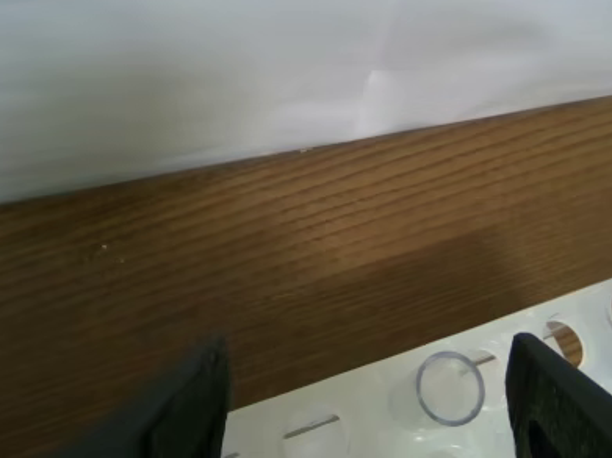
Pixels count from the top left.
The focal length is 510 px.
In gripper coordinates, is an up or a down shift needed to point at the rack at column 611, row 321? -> down
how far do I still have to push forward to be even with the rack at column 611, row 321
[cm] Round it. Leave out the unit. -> 7
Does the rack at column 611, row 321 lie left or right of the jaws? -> right
